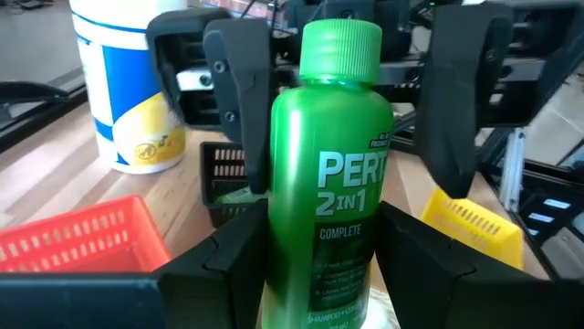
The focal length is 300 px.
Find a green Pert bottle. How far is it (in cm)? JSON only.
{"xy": [331, 115], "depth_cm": 7.7}
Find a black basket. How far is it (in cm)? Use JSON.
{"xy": [224, 178], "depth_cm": 39.9}
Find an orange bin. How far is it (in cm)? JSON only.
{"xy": [102, 238], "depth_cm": 28.1}
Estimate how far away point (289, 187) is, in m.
0.083
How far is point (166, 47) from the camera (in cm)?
14.4
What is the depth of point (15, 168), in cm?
34.8
